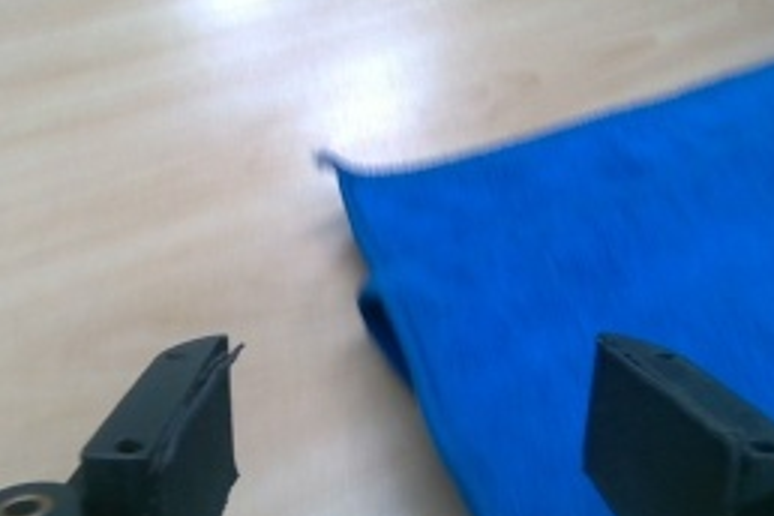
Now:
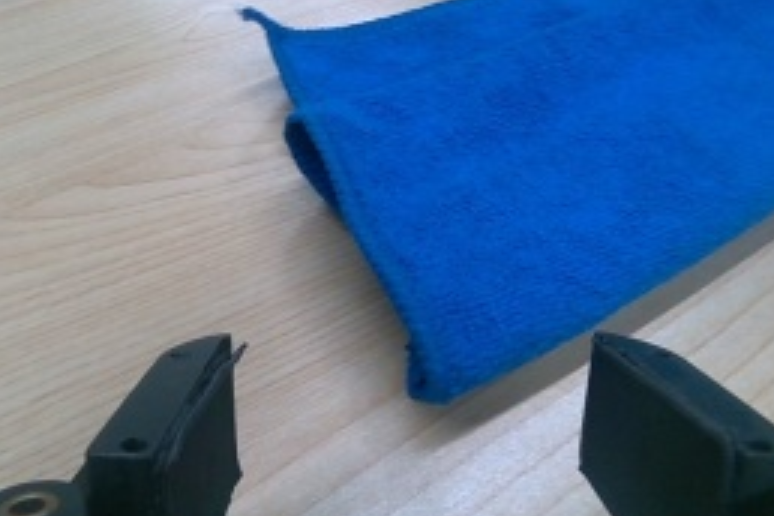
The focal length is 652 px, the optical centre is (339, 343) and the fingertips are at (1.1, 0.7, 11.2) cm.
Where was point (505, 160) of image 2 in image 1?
[576, 336]
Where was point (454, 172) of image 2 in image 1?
[525, 347]
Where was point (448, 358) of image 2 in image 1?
out of view
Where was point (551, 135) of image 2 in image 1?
[622, 309]
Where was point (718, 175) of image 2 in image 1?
out of view
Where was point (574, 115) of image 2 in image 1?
[644, 288]
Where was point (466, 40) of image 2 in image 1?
[534, 186]
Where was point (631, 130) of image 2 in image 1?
[702, 309]
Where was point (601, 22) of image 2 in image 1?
[667, 175]
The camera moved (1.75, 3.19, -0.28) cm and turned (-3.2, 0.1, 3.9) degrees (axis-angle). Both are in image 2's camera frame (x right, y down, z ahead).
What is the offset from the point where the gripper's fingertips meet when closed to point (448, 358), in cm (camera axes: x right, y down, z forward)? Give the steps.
Match in image 1: out of view, so can't triangulate
Depth ≈ 13.6 cm
Right of the camera = (x − centre x) × depth ÷ focal length = (448 − 339) × 13.6 ÷ 652 = 2.3 cm
Down from the camera = (y − centre y) × depth ÷ focal length = (358 − 343) × 13.6 ÷ 652 = 0.3 cm
Offset = (right, down, depth) − fingertips = (2.3, 0.3, 13.6) − (1.1, 0.7, 11.2) = (1.2, -0.4, 2.4) cm
Is that point where the fingertips would close? no
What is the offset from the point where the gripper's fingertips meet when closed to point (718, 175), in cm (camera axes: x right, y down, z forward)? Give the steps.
Match in image 1: out of view, so can't triangulate
Depth ≈ 17.6 cm
Right of the camera = (x − centre x) × depth ÷ focal length = (718 − 339) × 17.6 ÷ 652 = 10.2 cm
Down from the camera = (y − centre y) × depth ÷ focal length = (175 − 343) × 17.6 ÷ 652 = -4.5 cm
Offset = (right, down, depth) − fingertips = (10.2, -4.5, 17.6) − (1.1, 0.7, 11.2) = (9.1, -5.2, 6.4) cm
Is that point where the fingertips would close? no
